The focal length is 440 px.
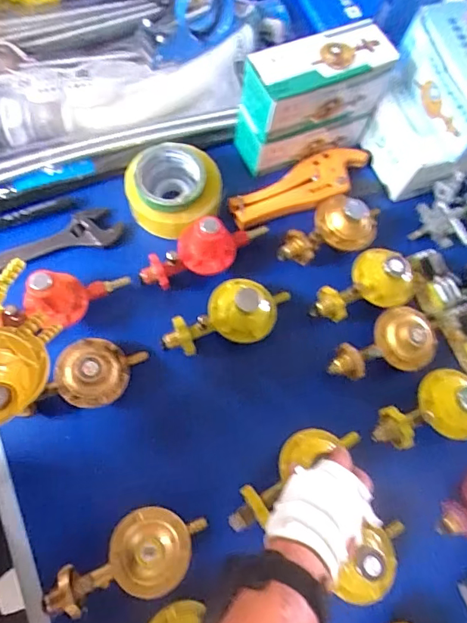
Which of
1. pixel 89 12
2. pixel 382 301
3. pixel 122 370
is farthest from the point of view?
pixel 89 12

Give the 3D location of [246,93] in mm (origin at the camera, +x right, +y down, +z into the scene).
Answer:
(18, -294, 601)

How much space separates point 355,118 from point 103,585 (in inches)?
26.45

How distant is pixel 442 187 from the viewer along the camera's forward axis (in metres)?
0.646

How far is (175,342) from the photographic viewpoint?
55.0cm

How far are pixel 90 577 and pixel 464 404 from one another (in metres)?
0.453

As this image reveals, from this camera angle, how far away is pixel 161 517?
0.488 metres

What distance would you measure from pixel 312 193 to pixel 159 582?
0.521 metres

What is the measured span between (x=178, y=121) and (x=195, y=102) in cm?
4.1

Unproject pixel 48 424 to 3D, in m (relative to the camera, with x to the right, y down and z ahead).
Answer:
(-0.223, 0.137, 0.538)

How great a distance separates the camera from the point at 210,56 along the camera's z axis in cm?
67.1

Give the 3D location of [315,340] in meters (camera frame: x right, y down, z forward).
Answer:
(0.106, 0.038, 0.578)

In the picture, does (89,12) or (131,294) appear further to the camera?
(89,12)

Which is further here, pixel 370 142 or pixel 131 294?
pixel 370 142

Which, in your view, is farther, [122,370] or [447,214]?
[447,214]

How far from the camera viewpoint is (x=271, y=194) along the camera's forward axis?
25.30 inches

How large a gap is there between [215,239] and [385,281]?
0.752 feet

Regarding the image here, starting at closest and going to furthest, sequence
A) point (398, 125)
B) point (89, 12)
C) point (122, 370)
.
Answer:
point (122, 370) → point (398, 125) → point (89, 12)

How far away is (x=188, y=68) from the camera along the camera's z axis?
66.3cm

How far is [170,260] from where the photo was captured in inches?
22.41

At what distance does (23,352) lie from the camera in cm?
36.1

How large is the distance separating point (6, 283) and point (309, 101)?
43.3 centimetres

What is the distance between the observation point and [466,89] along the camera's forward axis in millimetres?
540
